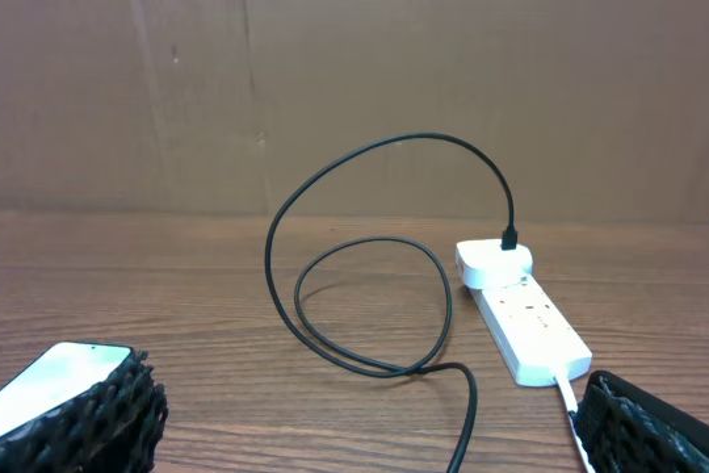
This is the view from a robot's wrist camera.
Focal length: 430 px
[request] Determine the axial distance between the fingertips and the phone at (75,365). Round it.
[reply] 19 cm
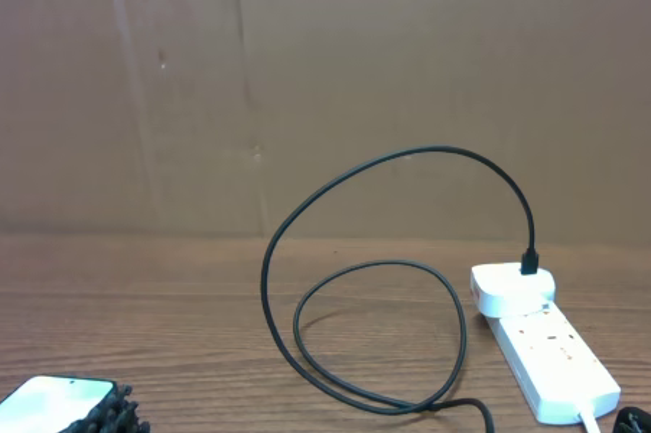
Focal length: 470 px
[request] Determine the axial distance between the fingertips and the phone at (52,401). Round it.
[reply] 19 cm
